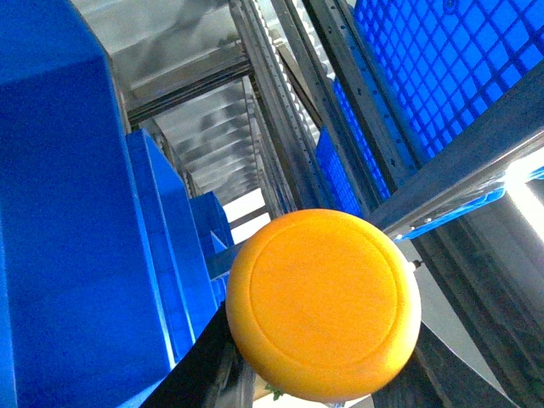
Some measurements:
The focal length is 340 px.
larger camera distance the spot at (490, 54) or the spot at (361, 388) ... the spot at (490, 54)
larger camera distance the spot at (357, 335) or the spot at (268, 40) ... the spot at (268, 40)
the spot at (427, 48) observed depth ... 347mm
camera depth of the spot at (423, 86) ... 378mm
